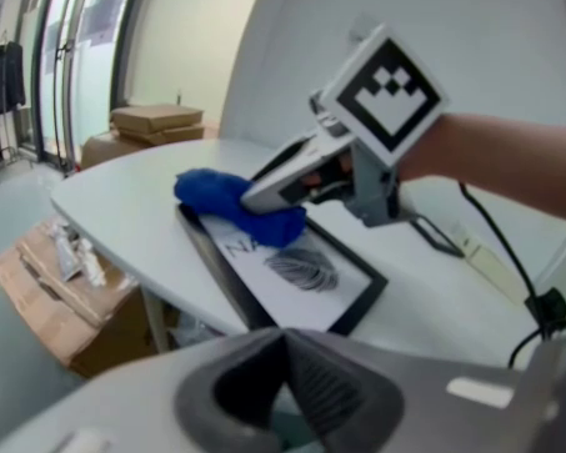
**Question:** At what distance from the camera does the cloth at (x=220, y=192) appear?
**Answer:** About 0.180 m.

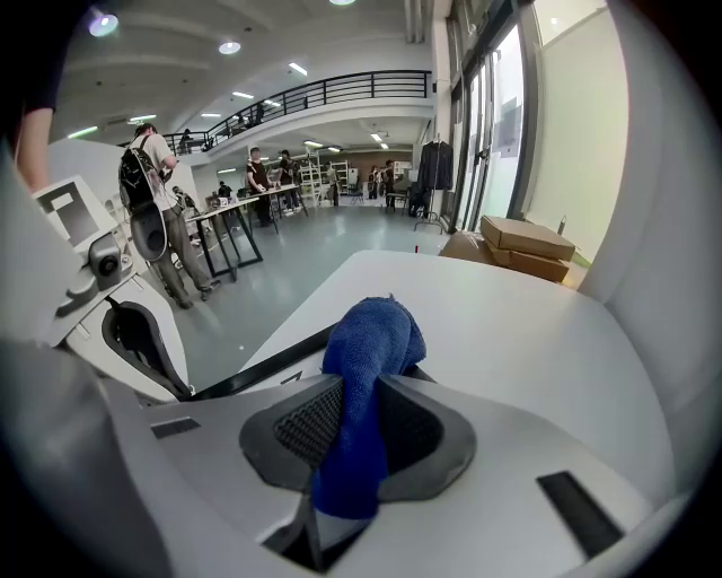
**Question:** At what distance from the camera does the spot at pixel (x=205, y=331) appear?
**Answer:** About 1.072 m.

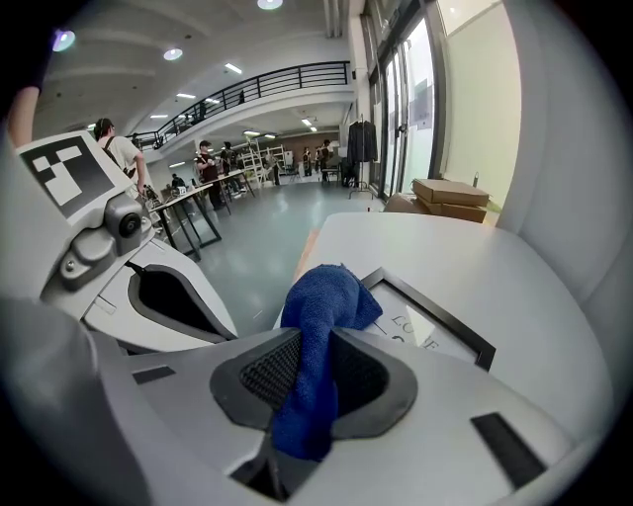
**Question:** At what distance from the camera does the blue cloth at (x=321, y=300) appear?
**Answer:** About 0.108 m.

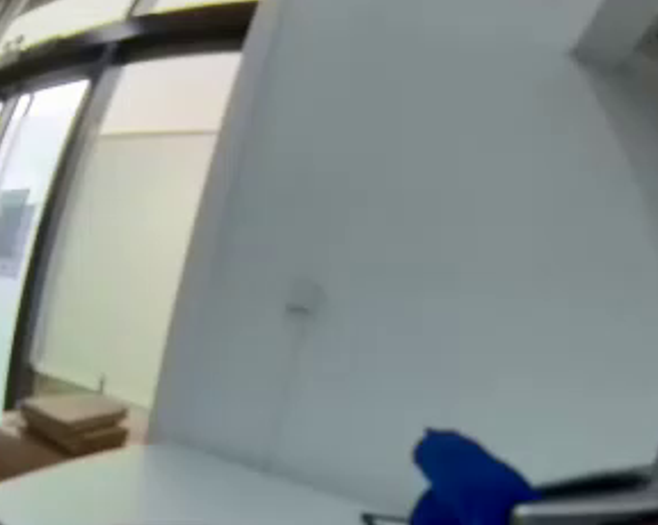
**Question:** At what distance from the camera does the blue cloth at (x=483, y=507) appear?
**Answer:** About 0.162 m.

